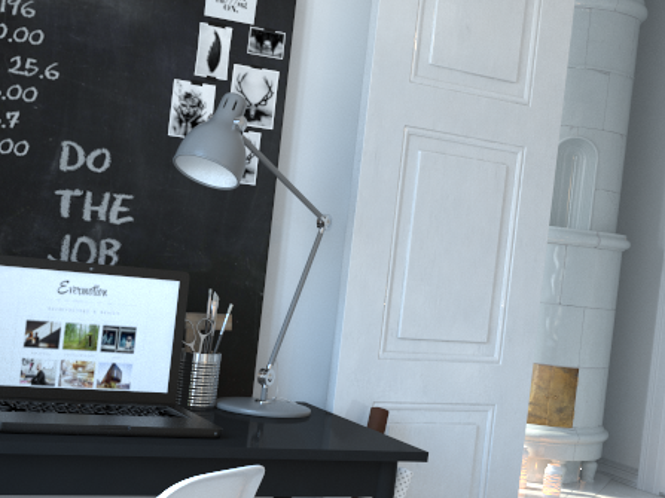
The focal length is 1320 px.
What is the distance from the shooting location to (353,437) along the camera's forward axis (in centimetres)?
285

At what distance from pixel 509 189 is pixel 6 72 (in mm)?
1365

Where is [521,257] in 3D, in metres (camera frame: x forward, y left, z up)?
(3.64, -0.53, -0.02)

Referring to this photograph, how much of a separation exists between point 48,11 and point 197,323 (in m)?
0.80

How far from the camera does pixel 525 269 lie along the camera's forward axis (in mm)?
3657

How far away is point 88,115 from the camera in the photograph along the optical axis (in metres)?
3.15

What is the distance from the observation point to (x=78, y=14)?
3128mm

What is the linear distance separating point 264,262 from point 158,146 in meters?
0.40

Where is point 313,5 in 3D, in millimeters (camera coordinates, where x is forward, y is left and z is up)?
(3434, 49, 632)

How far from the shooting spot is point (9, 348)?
9.13 ft

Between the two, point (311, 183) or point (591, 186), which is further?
point (591, 186)

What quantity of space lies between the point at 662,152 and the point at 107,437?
17.1ft

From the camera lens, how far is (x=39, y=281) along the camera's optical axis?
280 centimetres

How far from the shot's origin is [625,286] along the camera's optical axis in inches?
289

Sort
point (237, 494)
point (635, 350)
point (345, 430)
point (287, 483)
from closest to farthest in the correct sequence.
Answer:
point (237, 494), point (287, 483), point (345, 430), point (635, 350)

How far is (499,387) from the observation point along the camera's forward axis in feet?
11.9

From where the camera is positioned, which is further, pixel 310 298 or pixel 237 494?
pixel 310 298

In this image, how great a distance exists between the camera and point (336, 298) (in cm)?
351

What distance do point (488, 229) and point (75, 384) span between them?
49.6 inches

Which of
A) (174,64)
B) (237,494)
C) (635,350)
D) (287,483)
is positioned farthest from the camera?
(635,350)

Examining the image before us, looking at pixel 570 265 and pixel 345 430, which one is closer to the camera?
pixel 345 430

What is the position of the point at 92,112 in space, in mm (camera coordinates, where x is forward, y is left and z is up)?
(3157, 562, 323)

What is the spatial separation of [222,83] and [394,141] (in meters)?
0.46
